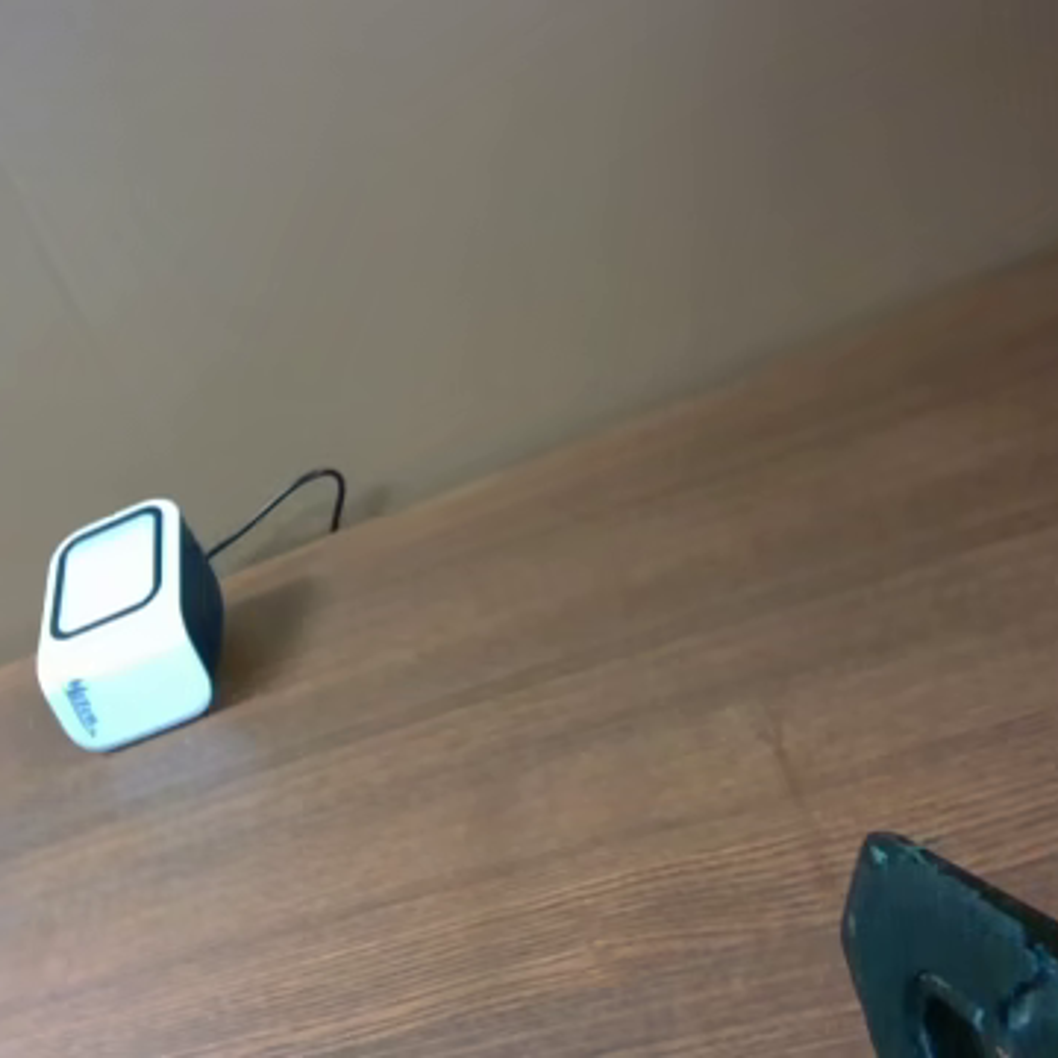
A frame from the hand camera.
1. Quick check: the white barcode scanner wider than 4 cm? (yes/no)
yes
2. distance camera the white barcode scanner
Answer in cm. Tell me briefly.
Roughly 52.2 cm from the viewpoint.
